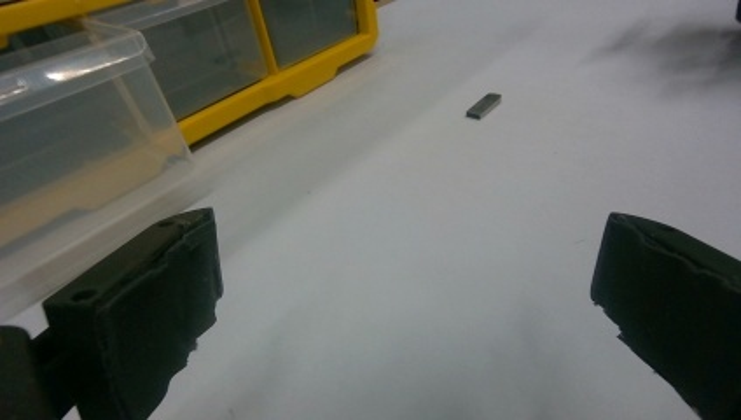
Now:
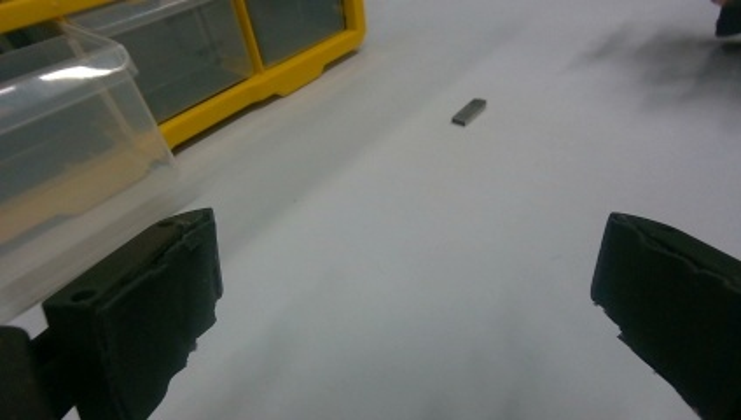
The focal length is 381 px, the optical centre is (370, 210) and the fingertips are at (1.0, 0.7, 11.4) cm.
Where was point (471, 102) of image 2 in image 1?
[485, 97]
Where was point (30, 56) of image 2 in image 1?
[46, 50]
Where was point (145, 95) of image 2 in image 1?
[162, 94]
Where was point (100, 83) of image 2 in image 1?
[116, 68]
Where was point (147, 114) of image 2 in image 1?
[166, 109]
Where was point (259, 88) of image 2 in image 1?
[273, 88]
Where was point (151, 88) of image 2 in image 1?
[168, 91]
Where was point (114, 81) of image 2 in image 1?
[130, 67]
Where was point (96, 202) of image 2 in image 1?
[113, 195]
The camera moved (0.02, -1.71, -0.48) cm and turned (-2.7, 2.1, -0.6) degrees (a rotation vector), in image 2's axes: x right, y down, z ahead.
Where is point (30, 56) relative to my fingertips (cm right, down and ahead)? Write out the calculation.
In image 1: (46, 50)
Lens distortion: small
Corrected for the turn = (46, 50) rotated by (2.7, -2.1, 0.6) degrees = (15, 19)
Parallax in y = 19 - 56 = -37 px
Pixels from centre = 19 - 210 = -191 px
Depth = (focal length * move down - pixels from centre * move ahead) / parallax = (381 * (-1.71) - (-191) * (-0.48)) / (-37) = (-651.51 - 91.68) / (-37) = -743.19 / (-37) = 20.1 cm
Right of the camera ~ -18.1 cm
Down from the camera ~ -8.2 cm
From the fingertips = (right, down, depth) - fingertips = (-18.1, -8.2, 20.1) - (1.0, 0.7, 11.4) = (-19.1, -8.9, 8.7) cm
If I closed now, would that point be between the fingertips? no
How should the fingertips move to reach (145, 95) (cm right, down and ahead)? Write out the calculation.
In image 1: (162, 94)
Lens distortion: small
Corrected for the turn = (162, 94) rotated by (2.7, -2.1, 0.6) degrees = (141, 69)
Parallax in y = 69 - 95 = -26 px
Pixels from centre = 69 - 210 = -141 px
Depth = (focal length * move down - pixels from centre * move ahead) / parallax = (381 * (-1.71) - (-141) * (-0.48)) / (-26) = (-651.51 - 67.68) / (-26) = -719.19 / (-26) = 27.7 cm
Right of the camera ~ -16.5 cm
Down from the camera ~ -8.5 cm
From the fingertips = (right, down, depth) - fingertips = (-16.5, -8.5, 27.7) - (1.0, 0.7, 11.4) = (-17.5, -9.2, 16.3) cm
If I closed now, would that point be between the fingertips? no
